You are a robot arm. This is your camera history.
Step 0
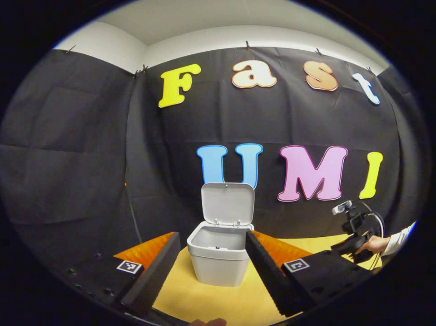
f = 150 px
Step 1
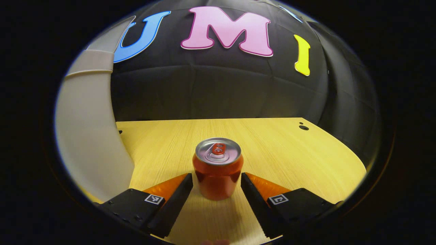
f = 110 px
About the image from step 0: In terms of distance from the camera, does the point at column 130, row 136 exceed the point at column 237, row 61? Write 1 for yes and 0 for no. 1
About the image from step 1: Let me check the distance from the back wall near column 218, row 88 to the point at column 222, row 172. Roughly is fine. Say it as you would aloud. Fourteen inches.
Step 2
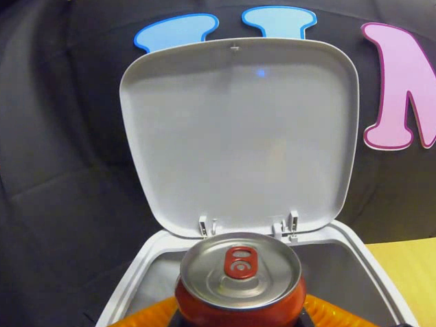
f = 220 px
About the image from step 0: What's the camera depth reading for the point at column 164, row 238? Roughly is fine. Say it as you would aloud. Five inches.
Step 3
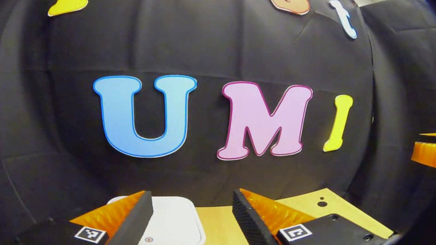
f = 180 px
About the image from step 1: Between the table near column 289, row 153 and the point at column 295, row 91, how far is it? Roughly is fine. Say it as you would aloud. Fifteen inches.
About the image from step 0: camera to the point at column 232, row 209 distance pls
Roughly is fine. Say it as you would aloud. Twenty-one inches.
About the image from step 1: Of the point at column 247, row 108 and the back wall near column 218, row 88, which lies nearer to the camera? The back wall near column 218, row 88.
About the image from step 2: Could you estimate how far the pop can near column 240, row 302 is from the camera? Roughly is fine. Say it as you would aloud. Three inches.
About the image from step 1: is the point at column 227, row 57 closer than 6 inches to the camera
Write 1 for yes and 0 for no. 0
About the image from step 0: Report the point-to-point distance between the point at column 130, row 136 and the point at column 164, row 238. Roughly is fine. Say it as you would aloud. Thirty-four inches.
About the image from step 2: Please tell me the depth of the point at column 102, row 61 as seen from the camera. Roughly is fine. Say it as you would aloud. Fifteen inches.
